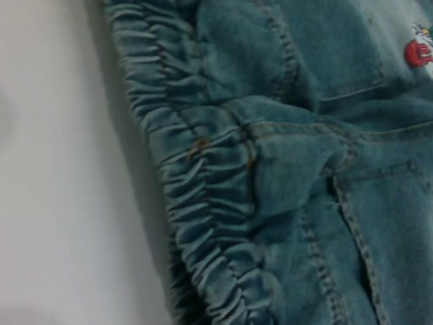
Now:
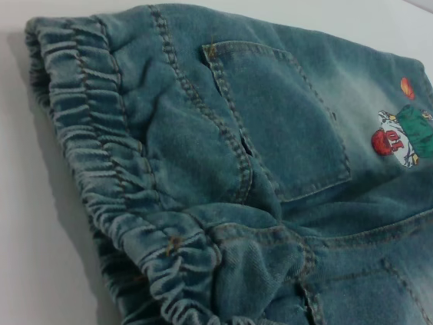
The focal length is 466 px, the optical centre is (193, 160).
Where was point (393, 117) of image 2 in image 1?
[426, 30]
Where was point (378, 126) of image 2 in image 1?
[412, 37]
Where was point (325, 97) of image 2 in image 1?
[363, 1]
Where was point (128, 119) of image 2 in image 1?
[178, 0]
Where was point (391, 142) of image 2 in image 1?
[422, 55]
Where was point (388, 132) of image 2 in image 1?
[420, 45]
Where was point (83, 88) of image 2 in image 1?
out of view
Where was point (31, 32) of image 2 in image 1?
out of view
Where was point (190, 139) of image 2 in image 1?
[237, 24]
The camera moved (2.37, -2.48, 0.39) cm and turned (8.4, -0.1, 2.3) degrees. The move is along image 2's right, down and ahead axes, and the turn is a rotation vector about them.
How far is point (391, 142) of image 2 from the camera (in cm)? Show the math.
Same point in image 1: (422, 55)
Lens distortion: small
With the camera's turn undone = (422, 55) rotated by (-8.4, 0.1, -2.3) degrees = (415, 116)
Parallax in y = 116 - 142 = -26 px
Pixels from centre = 116 - 160 = -44 px
Depth = (focal length * move down - pixels from centre * move ahead) / parallax = (466 * (-2.48) - (-44) * 0.39) / (-26) = (-1155.68 - (-17.16)) / (-26) = -1138.52 / (-26) = 43.8 cm
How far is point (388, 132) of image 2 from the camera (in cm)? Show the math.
Same point in image 1: (420, 45)
Lens distortion: small
With the camera's turn undone = (420, 45) rotated by (-8.4, 0.1, -2.3) degrees = (412, 107)
Parallax in y = 107 - 132 = -25 px
Pixels from centre = 107 - 160 = -53 px
Depth = (focal length * move down - pixels from centre * move ahead) / parallax = (466 * (-2.48) - (-53) * 0.39) / (-25) = (-1155.68 - (-20.67)) / (-25) = -1135.01 / (-25) = 45.4 cm
